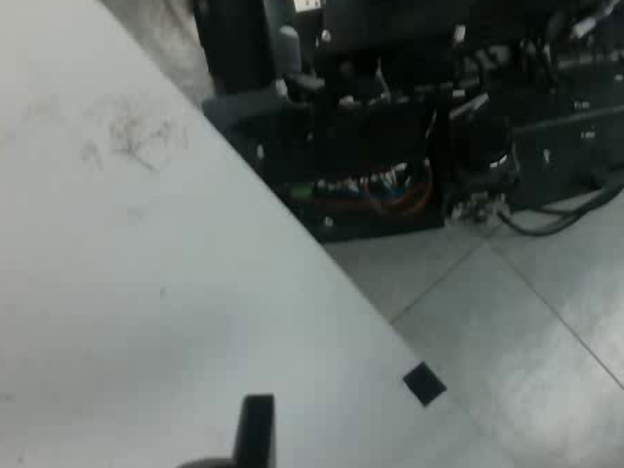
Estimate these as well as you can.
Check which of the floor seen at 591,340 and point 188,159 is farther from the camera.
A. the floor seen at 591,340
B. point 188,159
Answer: A. the floor seen at 591,340
